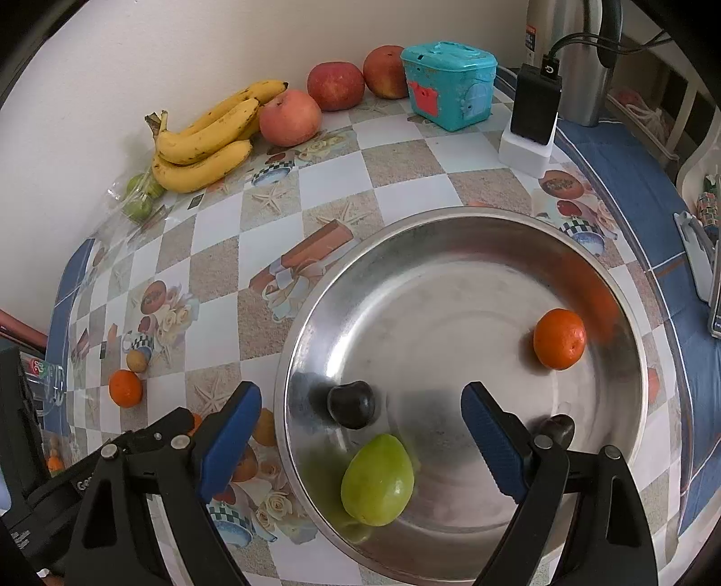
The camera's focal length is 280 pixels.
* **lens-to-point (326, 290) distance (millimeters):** 165
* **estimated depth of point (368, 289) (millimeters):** 179
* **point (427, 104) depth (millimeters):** 223
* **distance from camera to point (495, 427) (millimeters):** 81
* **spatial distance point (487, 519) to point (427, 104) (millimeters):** 359
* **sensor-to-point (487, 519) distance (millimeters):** 123
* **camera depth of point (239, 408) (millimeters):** 90
